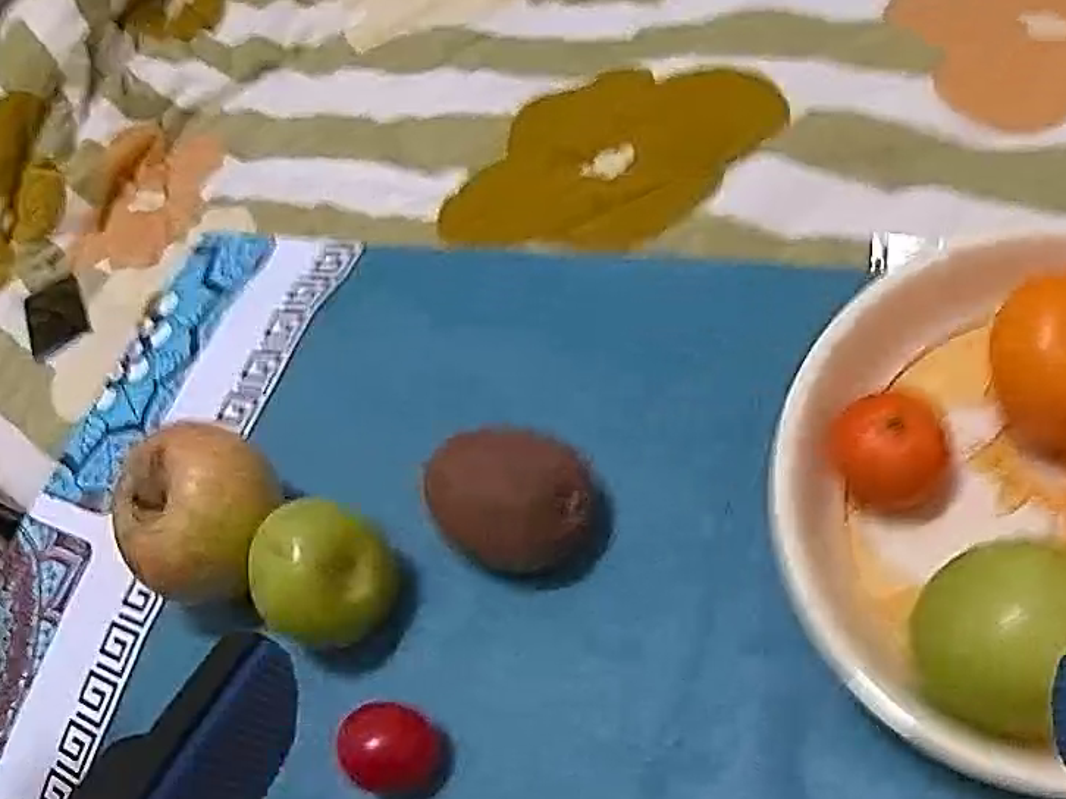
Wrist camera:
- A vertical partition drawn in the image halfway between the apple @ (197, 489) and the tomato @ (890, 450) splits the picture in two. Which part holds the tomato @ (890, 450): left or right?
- right
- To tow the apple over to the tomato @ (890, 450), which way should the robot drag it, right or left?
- right
